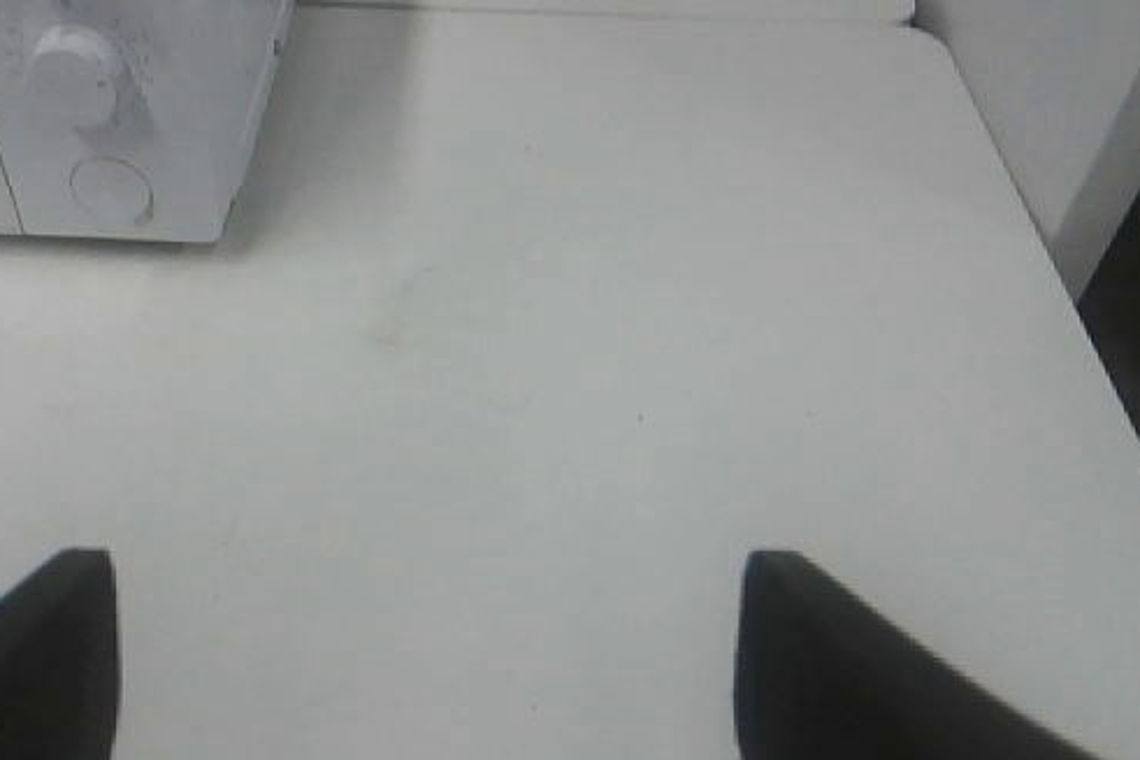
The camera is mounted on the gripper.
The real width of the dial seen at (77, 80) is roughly 4.0 centimetres.
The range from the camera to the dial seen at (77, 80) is 46.5 centimetres.
